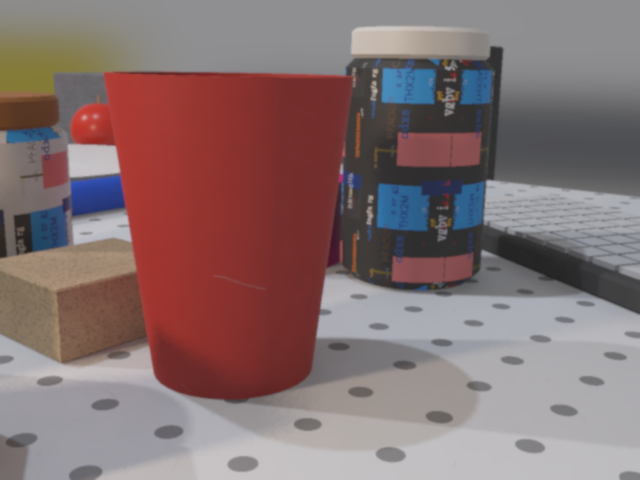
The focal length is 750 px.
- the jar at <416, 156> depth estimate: 368mm.
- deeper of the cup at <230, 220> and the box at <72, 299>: The box.
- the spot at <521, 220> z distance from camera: 488mm.
